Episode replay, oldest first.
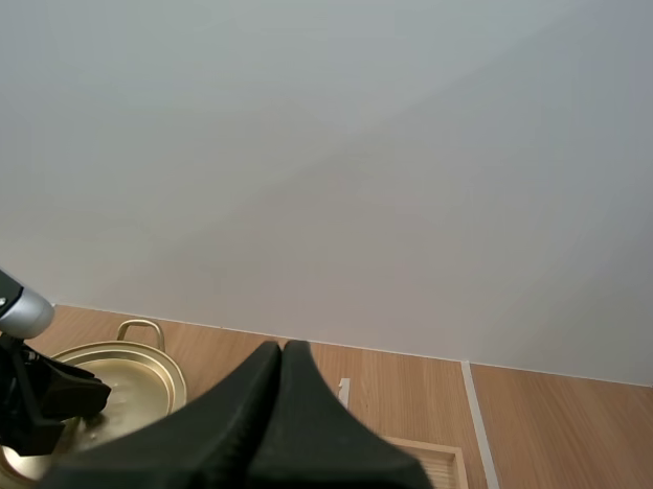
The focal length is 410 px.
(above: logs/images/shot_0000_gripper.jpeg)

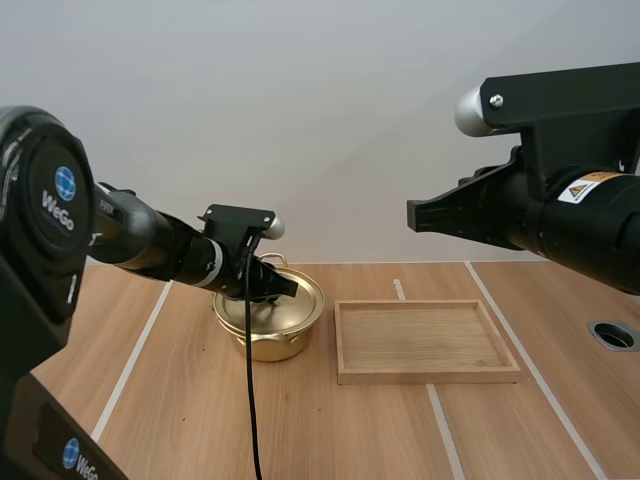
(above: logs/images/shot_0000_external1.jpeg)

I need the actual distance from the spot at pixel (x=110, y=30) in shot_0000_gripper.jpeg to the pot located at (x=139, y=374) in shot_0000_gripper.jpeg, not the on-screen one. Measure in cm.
34.5

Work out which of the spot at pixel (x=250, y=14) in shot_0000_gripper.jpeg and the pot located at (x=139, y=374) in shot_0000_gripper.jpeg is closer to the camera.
spot at pixel (x=250, y=14) in shot_0000_gripper.jpeg

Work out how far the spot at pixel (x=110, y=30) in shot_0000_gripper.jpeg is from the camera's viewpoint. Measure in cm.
38.8

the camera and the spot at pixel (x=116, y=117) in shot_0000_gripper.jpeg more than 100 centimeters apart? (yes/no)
no

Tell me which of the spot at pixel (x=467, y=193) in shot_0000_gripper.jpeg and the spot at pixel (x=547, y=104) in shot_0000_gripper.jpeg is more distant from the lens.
spot at pixel (x=467, y=193) in shot_0000_gripper.jpeg

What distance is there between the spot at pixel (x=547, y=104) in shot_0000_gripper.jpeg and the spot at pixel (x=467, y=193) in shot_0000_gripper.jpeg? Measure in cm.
10.9

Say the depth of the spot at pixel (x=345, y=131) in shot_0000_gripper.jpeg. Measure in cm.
41.1

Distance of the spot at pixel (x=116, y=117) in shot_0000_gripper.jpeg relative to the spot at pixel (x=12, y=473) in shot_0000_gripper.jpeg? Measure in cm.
34.3

